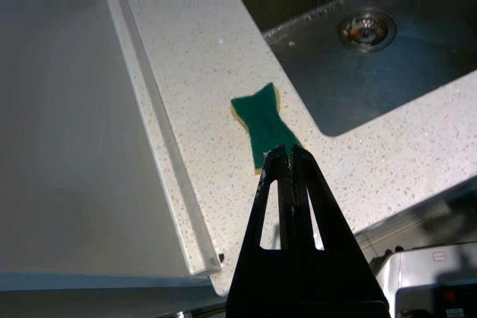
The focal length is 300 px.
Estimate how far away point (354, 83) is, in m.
0.60
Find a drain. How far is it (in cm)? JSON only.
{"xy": [367, 27], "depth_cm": 64.9}
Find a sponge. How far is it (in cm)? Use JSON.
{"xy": [255, 109], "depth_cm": 33.6}
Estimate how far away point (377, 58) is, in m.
0.62
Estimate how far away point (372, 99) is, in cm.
57.8
